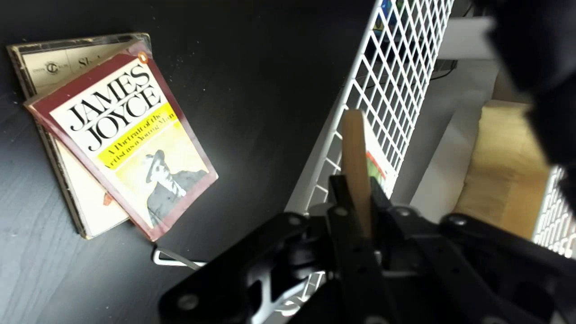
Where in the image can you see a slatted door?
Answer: I'd need a view that shows the slatted door, and this one doesn't.
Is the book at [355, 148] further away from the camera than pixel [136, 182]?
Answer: no
